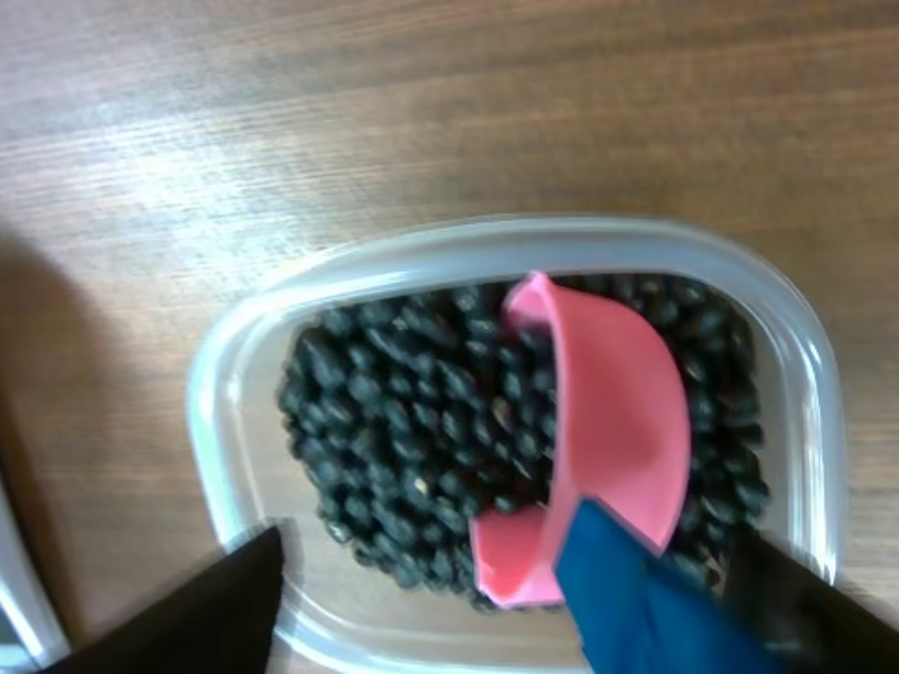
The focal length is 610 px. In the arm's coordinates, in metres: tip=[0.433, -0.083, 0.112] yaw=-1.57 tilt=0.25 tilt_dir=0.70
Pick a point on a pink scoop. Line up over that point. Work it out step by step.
Pink scoop: pixel (622, 452)
Going straight down, the gripper lands at: (554, 417)
Offset right in the picture ≈ 0.017 m
Offset up in the picture ≈ -0.001 m
Picture right, in the arm's axes = (cos(yaw), sin(yaw)) = (cos(-1.57), sin(-1.57)) = (0.001, -1.000)
Picture up, in the arm's axes = (-sin(yaw), cos(yaw)) = (1.000, 0.001)
Move = offset right × picture right + offset up × picture up = 0.017 × (0.001, -1.000) + (-0.001) × (1.000, 0.001) = (-0.001, -0.017) m
Target = tip + move = (0.433, -0.083) + (-0.001, -0.017) = (0.432, -0.100) m
Distance to move = √((-0.001)² + (-0.017)²) = 0.017 m
Already lined up (within 0.02 m)? 0.017 < 0.02, so yes
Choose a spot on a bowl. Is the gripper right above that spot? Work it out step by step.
Bowl: pixel (368, 628)
Going straight down, the gripper lands at: (554, 417)
Offset right in the picture ≈ -0.052 m
Offset up in the picture ≈ -0.068 m
Picture right, in the arm's axes = (cos(yaw), sin(yaw)) = (cos(-1.57), sin(-1.57)) = (0.001, -1.000)
Picture up, in the arm's axes = (-sin(yaw), cos(yaw)) = (1.000, 0.001)
Move = offset right × picture right + offset up × picture up = -0.052 × (0.001, -1.000) + (-0.068) × (1.000, 0.001) = (-0.068, 0.052) m
Target = tip + move = (0.433, -0.083) + (-0.068, 0.052) = (0.365, -0.031) m
Distance to move = √((-0.068)² + 0.052²) = 0.086 m
Lined up (within 0.02 m)? 0.086 ≥ 0.02, so no
